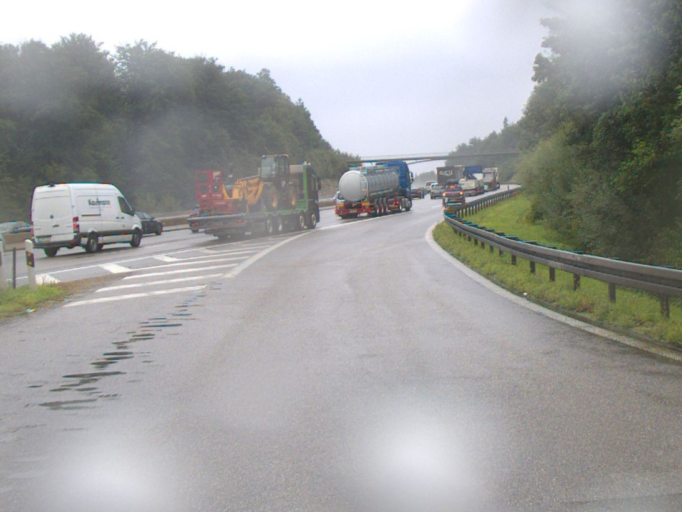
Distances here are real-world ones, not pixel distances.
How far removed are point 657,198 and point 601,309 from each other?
52.3ft

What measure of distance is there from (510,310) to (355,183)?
5201cm

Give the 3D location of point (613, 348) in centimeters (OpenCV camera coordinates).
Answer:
(290, 94, 1064)

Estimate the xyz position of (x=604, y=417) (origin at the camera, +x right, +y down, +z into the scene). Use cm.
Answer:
(191, 111, 724)

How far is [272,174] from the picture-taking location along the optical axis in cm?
4753

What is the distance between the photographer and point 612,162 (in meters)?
32.1

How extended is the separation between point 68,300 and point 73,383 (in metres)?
9.22

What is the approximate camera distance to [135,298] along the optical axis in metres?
18.0

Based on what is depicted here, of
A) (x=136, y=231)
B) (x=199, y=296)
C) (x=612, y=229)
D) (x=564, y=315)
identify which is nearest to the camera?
(x=564, y=315)

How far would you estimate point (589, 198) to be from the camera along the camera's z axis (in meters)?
28.4

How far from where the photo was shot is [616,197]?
26.9 metres

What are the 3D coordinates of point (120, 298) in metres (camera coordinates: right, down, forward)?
(-3.86, 0.70, 18.05)

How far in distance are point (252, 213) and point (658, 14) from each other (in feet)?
69.8

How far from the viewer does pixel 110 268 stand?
90.2 ft

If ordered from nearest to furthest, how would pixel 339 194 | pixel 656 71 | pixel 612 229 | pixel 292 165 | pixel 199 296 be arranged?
pixel 199 296 < pixel 656 71 < pixel 612 229 < pixel 292 165 < pixel 339 194

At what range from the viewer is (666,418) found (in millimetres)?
7197

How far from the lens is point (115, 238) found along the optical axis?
41450mm

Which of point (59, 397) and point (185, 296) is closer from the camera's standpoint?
point (59, 397)

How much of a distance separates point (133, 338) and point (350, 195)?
54.2 m

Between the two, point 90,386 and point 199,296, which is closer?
point 90,386

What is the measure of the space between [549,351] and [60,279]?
15978mm

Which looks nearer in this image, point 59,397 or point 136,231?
point 59,397

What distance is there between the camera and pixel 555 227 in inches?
1630
